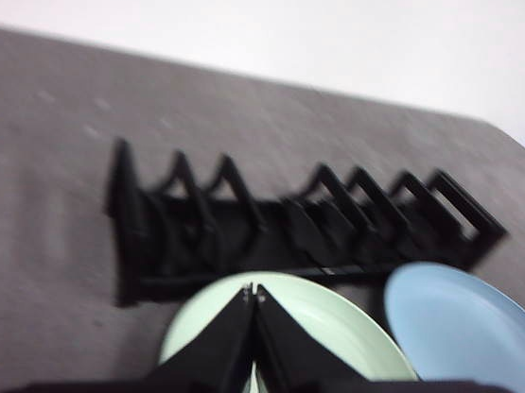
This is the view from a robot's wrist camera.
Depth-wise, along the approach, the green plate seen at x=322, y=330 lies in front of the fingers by 19.1cm.
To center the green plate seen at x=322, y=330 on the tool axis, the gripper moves 5.8cm to the right and 14.9cm down.
